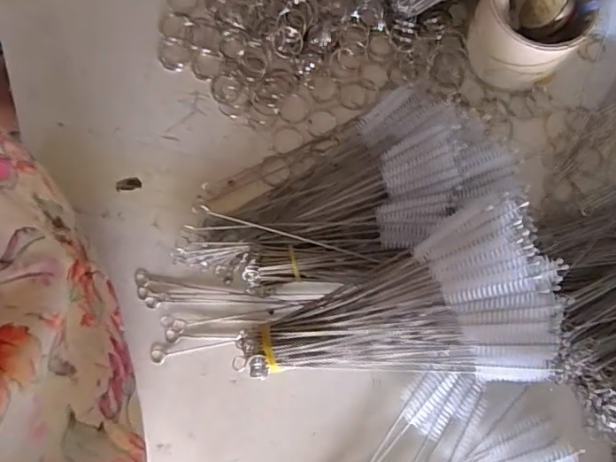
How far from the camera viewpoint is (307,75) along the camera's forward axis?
16.06 inches

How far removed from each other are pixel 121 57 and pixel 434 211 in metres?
0.28

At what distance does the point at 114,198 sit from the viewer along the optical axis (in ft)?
1.34

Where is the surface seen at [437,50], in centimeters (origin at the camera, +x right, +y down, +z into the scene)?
(10.9, -15.2, 40.1)

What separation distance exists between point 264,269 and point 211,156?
0.11 m

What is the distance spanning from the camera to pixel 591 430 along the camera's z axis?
35.0 centimetres

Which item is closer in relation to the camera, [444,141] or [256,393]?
[444,141]

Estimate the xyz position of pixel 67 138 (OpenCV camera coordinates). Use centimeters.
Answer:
(-18.2, -7.4, 41.6)

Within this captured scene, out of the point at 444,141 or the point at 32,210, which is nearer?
the point at 32,210

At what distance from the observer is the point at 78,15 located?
0.43 meters

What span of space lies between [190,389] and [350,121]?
23.1cm

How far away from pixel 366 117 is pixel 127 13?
0.21 m

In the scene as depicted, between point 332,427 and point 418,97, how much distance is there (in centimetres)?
25.6

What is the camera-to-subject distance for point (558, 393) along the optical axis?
36.3cm

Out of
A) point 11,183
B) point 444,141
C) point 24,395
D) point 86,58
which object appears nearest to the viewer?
point 24,395

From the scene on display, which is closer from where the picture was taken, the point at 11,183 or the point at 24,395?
the point at 24,395

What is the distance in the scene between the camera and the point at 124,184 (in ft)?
1.35

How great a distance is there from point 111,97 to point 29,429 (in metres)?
0.27

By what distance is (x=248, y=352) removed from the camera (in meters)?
0.35

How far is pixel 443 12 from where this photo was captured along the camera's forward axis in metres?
0.40

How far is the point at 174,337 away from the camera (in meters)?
0.39

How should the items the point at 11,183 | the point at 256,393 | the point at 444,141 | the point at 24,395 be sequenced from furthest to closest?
the point at 256,393
the point at 444,141
the point at 11,183
the point at 24,395

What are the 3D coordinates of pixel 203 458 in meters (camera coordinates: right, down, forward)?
(-0.070, 0.157, 0.385)
